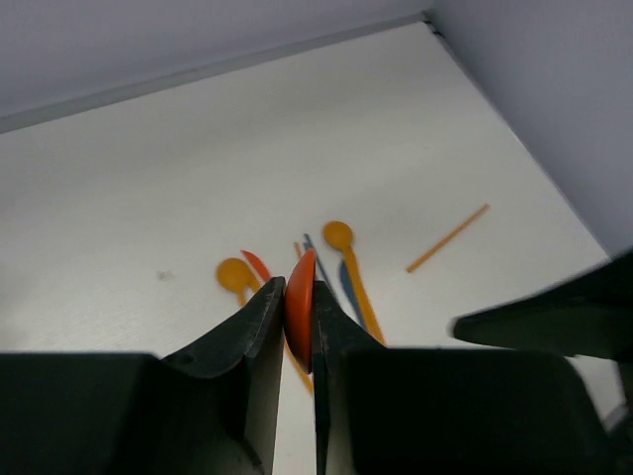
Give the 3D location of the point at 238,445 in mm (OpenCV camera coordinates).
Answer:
(-13, 34, 65)

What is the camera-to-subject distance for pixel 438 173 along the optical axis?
605mm

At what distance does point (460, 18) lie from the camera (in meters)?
0.721

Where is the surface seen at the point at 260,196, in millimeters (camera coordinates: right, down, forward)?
(-70, -63, 522)

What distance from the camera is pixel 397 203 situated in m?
0.567

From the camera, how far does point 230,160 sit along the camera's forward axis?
0.532 metres

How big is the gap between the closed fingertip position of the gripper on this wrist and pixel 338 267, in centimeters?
36.2

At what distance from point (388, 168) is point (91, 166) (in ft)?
1.338

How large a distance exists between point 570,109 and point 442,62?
22.9 cm

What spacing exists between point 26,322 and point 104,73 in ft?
1.076

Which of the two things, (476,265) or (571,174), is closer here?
(476,265)

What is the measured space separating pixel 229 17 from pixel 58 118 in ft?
0.876

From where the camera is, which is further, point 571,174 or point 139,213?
point 571,174

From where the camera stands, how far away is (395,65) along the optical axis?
2.212 feet

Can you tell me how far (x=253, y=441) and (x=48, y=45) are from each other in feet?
1.778

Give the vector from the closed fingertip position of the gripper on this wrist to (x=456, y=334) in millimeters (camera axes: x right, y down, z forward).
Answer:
(76, 28, 41)

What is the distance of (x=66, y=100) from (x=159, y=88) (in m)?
0.120

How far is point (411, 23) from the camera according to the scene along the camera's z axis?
730 mm

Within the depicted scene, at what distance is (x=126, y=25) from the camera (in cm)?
46.9

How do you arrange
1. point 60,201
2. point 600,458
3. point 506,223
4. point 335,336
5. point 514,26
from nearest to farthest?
point 600,458, point 335,336, point 60,201, point 506,223, point 514,26

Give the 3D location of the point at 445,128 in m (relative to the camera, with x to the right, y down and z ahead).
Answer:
(0.222, -0.193, 0.645)

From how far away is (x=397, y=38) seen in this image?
702 millimetres

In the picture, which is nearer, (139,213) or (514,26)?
(139,213)

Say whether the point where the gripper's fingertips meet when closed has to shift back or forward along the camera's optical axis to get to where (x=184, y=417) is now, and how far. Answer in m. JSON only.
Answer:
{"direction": "back", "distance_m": 0.104}

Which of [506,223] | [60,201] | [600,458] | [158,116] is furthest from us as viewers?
[506,223]

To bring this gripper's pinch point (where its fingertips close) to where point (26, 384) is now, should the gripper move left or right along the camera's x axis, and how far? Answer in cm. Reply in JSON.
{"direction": "left", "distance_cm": 1.8}

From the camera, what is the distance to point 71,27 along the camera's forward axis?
439 millimetres
